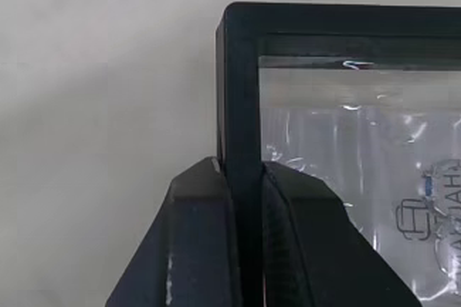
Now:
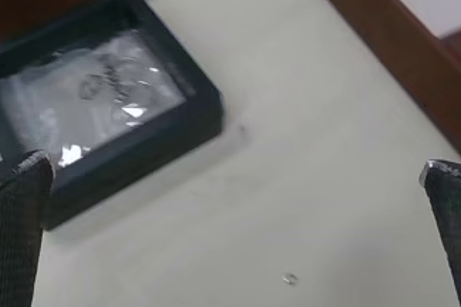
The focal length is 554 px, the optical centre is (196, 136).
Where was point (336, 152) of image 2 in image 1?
out of view
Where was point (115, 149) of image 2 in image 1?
out of view
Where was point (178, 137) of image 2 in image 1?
out of view
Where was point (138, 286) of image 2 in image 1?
out of view
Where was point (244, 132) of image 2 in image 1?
out of view
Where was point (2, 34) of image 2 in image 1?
out of view
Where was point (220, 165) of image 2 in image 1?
out of view
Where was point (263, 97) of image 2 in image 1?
out of view
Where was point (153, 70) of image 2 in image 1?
out of view
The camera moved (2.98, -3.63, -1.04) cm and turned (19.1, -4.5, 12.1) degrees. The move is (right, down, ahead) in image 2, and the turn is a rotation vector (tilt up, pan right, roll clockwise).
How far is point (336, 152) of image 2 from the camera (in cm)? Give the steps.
Same point in image 1: out of view, so can't triangulate
Depth by eye ~ 17.8 cm
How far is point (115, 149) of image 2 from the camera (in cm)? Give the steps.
Same point in image 1: out of view, so can't triangulate
Depth by eye ~ 17.1 cm
